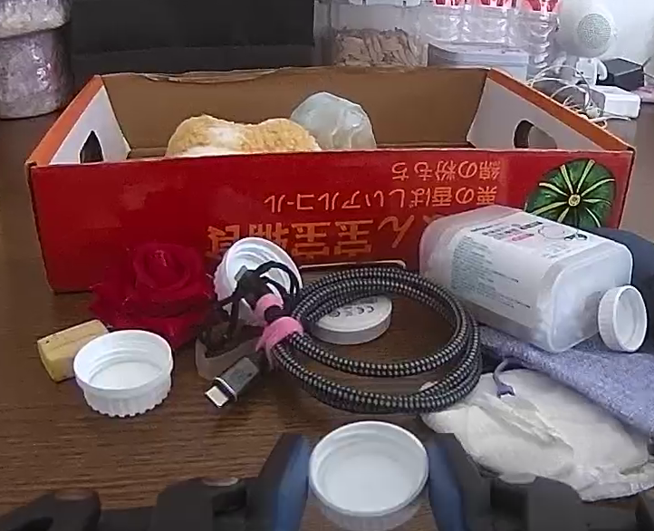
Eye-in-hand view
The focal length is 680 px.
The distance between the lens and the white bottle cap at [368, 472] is 14.1 centimeters.
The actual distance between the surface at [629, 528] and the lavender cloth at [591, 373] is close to 17.5 centimeters.
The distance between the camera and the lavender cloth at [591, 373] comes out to 25.2 centimeters.
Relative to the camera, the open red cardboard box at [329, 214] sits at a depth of 33.7 centimeters.
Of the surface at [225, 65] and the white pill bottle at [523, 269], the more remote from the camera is the surface at [225, 65].
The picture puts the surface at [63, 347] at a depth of 27.4 centimeters.
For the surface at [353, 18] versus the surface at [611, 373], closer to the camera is the surface at [611, 373].
